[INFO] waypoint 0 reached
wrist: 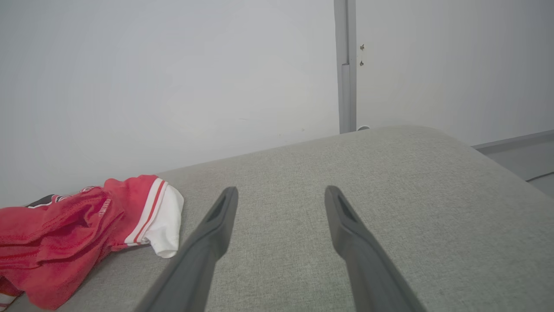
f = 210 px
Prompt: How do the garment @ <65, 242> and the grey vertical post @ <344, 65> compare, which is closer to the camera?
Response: The garment.

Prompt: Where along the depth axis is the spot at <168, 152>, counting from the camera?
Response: 57.6 centimetres.

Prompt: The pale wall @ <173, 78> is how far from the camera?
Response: 49.5 centimetres.

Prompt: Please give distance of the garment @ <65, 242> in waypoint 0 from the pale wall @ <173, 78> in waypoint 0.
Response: 39.3 centimetres.

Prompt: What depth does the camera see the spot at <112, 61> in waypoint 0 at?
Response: 46.3 centimetres.

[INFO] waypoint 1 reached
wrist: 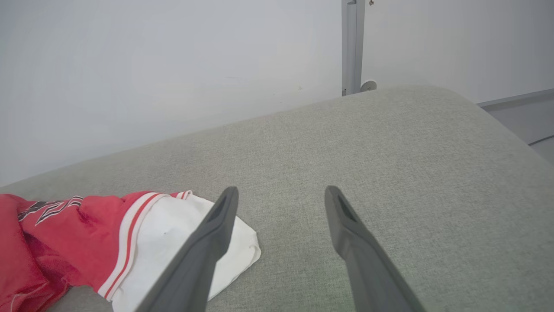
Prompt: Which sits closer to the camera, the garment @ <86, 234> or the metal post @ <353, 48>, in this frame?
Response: The garment.

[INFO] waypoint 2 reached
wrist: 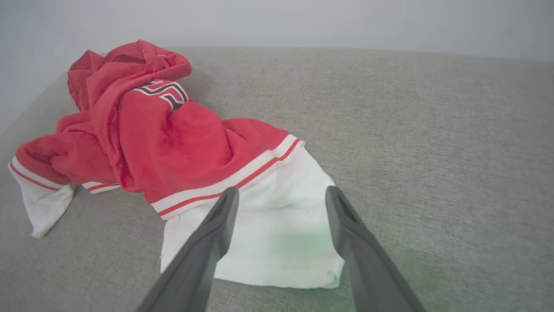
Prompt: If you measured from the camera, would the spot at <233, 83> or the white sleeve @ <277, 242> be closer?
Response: The white sleeve @ <277, 242>.

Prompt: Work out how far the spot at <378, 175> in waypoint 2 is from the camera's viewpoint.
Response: 17.0 centimetres.

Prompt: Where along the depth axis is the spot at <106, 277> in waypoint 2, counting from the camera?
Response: 17.9 centimetres.

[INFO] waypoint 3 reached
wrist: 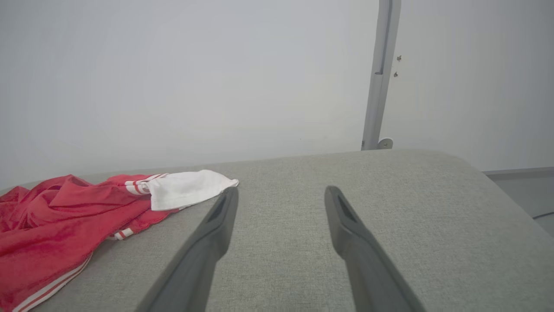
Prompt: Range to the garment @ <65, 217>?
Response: 25.4 centimetres.

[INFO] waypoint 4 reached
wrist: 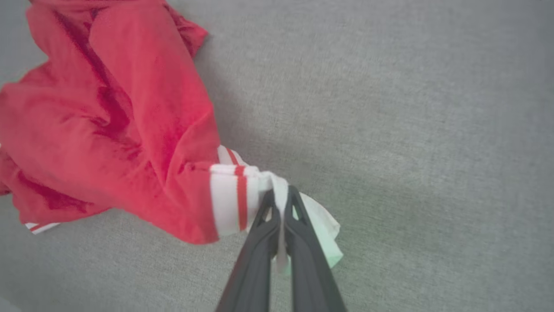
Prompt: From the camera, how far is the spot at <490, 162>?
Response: 16.4 centimetres.

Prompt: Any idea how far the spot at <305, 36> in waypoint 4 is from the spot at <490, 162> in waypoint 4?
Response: 19.1 centimetres.

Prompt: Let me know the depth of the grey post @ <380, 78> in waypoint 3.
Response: 54.6 centimetres.

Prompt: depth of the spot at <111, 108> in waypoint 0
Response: 50.7 centimetres.

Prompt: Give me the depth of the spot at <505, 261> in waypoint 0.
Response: 16.9 centimetres.

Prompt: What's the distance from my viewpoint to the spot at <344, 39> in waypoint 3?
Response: 45.7 centimetres.

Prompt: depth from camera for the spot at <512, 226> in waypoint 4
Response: 15.1 centimetres.

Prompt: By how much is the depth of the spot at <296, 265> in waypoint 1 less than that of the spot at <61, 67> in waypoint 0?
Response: 26.8 centimetres.

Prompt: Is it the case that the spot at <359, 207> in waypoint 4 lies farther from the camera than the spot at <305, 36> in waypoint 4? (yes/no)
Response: No.

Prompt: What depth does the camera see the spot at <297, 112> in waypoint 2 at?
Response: 22.3 centimetres.

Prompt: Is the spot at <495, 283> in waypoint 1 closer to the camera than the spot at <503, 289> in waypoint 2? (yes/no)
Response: No.

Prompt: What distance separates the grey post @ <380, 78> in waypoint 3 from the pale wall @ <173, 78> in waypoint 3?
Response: 50.9 centimetres.

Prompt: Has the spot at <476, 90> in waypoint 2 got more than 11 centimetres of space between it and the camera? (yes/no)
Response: Yes.

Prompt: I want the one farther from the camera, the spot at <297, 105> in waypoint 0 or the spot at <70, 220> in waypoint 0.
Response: The spot at <297, 105> in waypoint 0.

